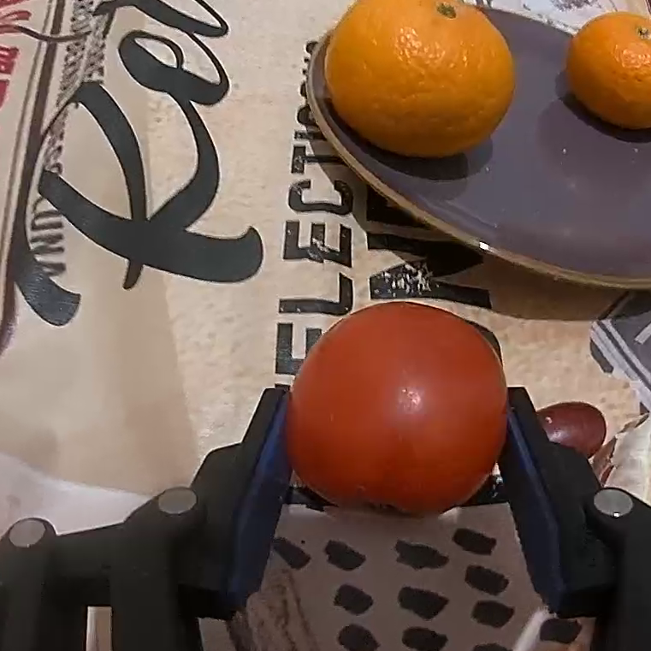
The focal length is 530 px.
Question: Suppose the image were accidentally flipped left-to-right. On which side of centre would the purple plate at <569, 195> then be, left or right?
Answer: Left.

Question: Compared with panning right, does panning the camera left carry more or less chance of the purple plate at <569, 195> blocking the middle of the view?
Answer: Less.

